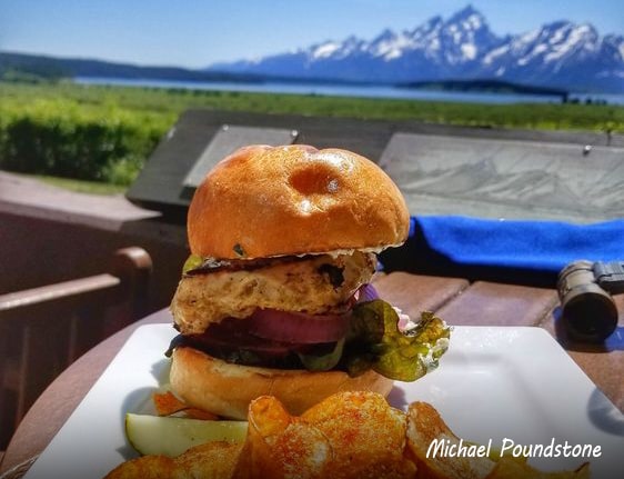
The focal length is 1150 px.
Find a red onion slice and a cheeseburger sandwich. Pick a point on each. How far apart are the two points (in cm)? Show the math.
Red onion slice: at (298, 326), depth ≈ 54.3 cm
Cheeseburger sandwich: at (292, 285), depth ≈ 53.6 cm
Difference across the image ≈ 2.0 cm
Depth difference = 54.3 − 53.6 = 0.7 cm
Distance = √(difference across the image² + depth difference²) = √(2.0² + 0.7²) = 2.1 cm
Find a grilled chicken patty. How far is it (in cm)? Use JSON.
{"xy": [271, 289], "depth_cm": 53.7}
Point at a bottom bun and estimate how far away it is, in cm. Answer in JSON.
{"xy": [257, 382], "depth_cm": 54.1}
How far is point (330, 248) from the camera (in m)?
0.530
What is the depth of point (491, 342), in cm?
61.7
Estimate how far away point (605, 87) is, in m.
0.548
